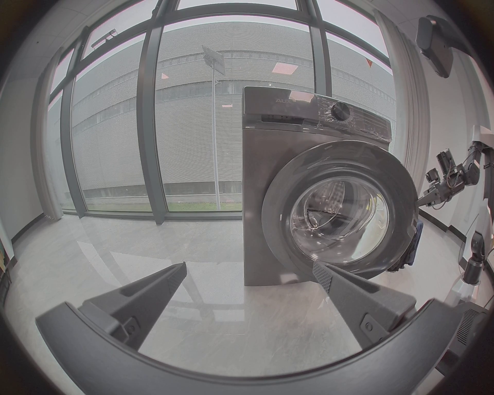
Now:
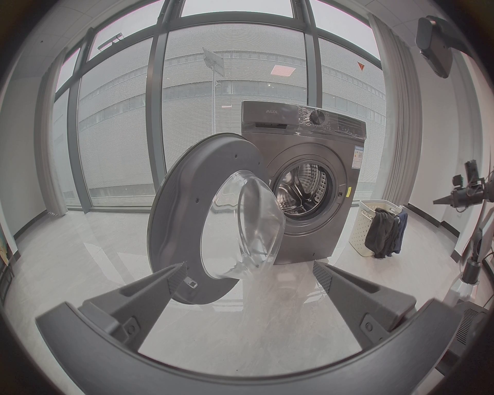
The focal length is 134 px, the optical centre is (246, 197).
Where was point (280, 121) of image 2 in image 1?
[294, 113]
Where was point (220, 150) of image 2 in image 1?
moved
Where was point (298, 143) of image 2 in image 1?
[317, 144]
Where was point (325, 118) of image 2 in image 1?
[350, 114]
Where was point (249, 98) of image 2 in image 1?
hidden
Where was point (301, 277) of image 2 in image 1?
[311, 298]
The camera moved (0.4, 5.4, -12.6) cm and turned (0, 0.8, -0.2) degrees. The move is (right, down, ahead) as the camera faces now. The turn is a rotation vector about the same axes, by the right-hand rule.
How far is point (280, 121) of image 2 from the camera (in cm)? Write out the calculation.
In image 1: (294, 113)
Lens distortion: too large to triangulate
Depth by eye ~ 44.1 cm
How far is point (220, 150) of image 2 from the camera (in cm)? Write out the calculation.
In image 1: it moved, so can't triangulate
Depth by eye ~ 22.8 cm
